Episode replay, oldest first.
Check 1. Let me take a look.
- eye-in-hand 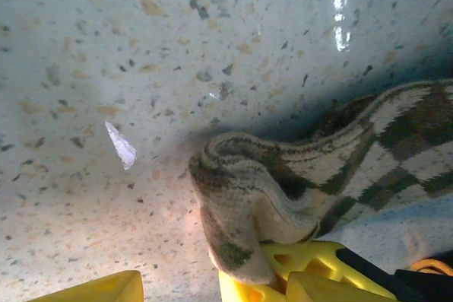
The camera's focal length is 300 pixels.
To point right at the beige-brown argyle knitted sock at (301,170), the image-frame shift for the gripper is up.
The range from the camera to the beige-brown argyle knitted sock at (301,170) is 9 cm.
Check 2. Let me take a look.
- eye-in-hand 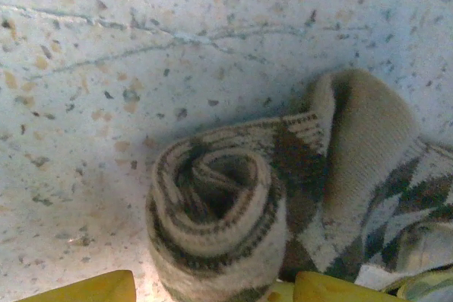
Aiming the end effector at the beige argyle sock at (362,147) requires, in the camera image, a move up.
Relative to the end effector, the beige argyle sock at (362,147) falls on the right.
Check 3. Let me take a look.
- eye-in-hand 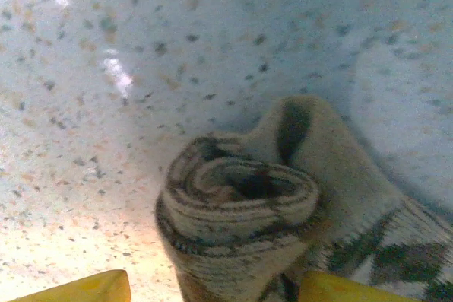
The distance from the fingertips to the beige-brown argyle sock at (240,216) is 4 cm.
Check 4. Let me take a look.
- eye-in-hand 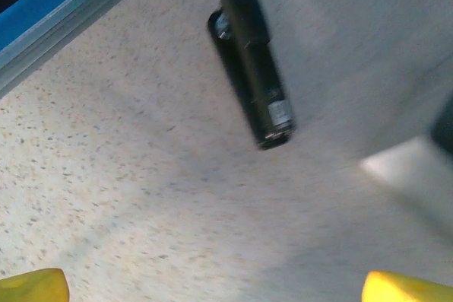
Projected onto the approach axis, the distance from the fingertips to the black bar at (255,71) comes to 21 cm.
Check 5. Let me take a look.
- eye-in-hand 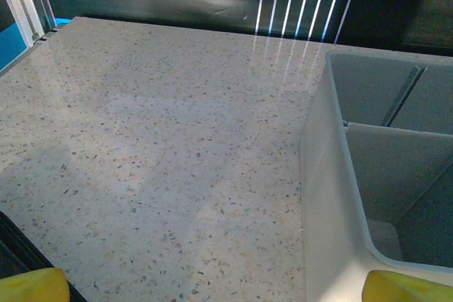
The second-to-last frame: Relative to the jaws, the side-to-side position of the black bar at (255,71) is 3 cm right.
